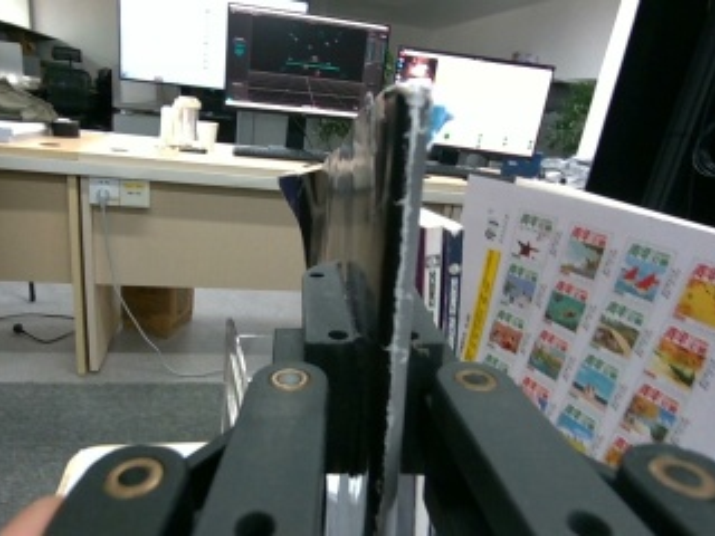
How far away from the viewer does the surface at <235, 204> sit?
About 1.46 m.

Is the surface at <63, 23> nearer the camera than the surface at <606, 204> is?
No.

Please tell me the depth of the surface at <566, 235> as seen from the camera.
Roughly 0.32 m from the viewpoint.

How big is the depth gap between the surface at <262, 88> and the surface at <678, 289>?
Roughly 1.46 m.

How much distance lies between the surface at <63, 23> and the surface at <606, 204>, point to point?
5.68 m or so.

